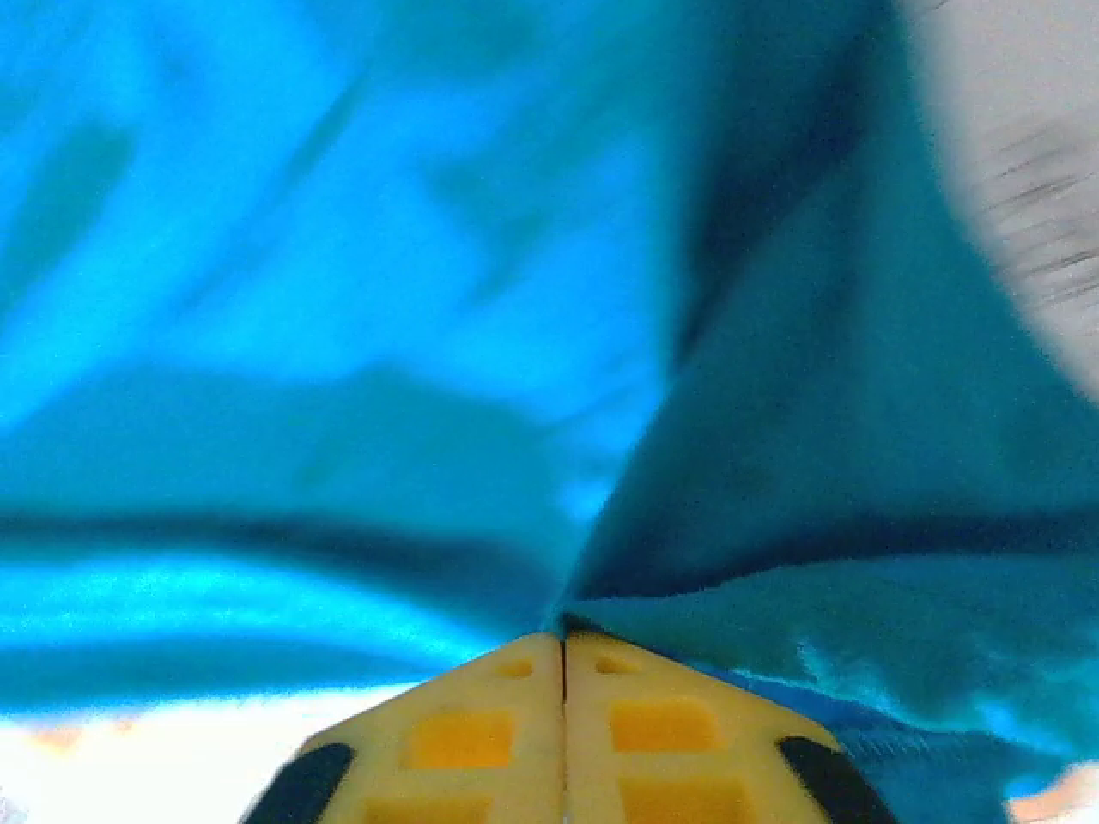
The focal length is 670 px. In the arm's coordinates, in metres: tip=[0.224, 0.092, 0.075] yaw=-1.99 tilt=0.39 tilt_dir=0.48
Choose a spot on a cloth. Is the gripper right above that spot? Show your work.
Cloth: at (440, 330)
Where the gripper would land: (634, 533)
Error right in the image ≈ -0.048 m
Error up in the image ≈ 0.042 m
Image right, in the arm's axes = (cos(yaw), sin(yaw)) = (cos(-1.99), sin(-1.99)) = (-0.407, -0.913)
Image up, in the arm's axes = (-sin(yaw), cos(yaw)) = (0.913, -0.407)
Move = error right * image right + error up * image up = -0.048 * (-0.407, -0.913) + 0.042 * (0.913, -0.407) = (0.058, 0.027) m
New position = tip + move = (0.224, 0.092) + (0.058, 0.027) = (0.282, 0.119) m
Distance to move = sqrt(0.058^2 + 0.027^2) = 0.064 m
Lined up (within 0.02 m)? 0.064 >= 0.02, so no
